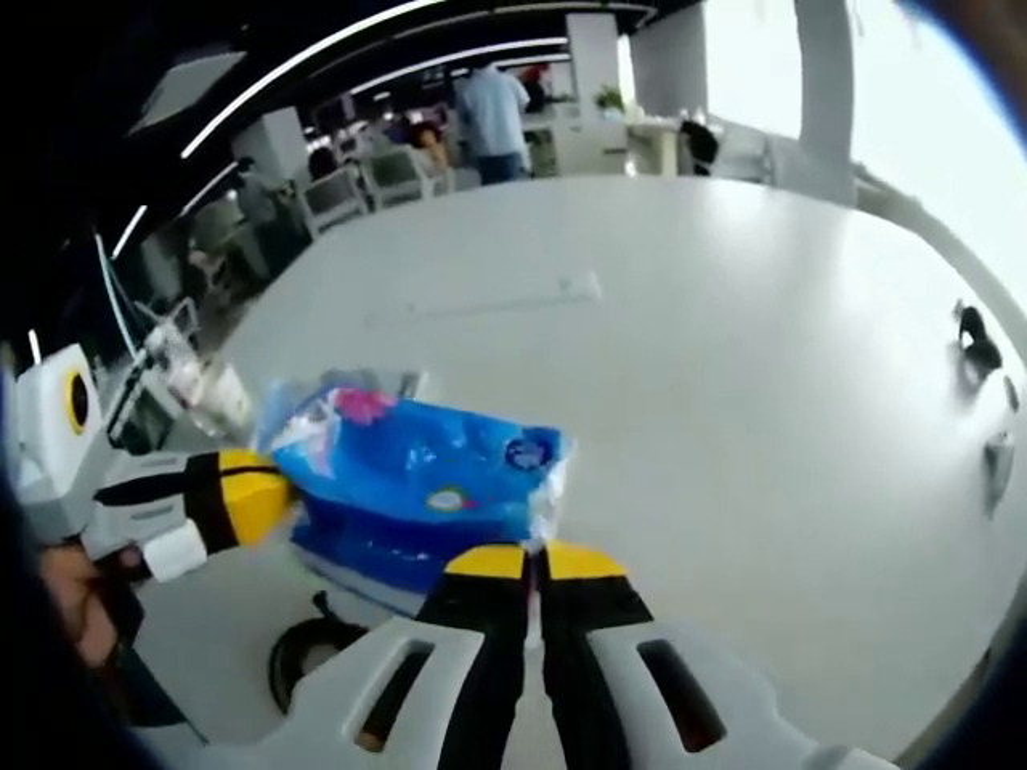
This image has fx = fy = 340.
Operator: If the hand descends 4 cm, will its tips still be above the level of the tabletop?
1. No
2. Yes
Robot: 2.
